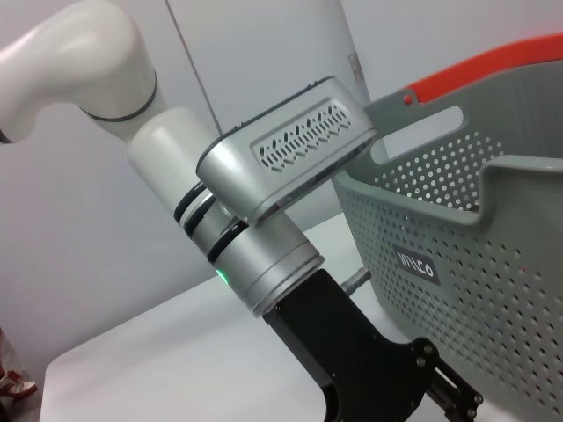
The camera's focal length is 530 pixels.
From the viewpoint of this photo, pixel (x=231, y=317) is 69 cm away.
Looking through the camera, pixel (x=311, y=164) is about 31 cm away.
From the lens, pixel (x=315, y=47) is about 85 cm away.
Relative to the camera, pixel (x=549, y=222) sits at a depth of 24 cm.
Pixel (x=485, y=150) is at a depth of 58 cm.
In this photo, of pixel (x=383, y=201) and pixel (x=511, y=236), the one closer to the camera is pixel (x=511, y=236).
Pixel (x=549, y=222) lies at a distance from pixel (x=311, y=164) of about 13 cm.
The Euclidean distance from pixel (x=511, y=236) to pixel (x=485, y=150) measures 34 cm.
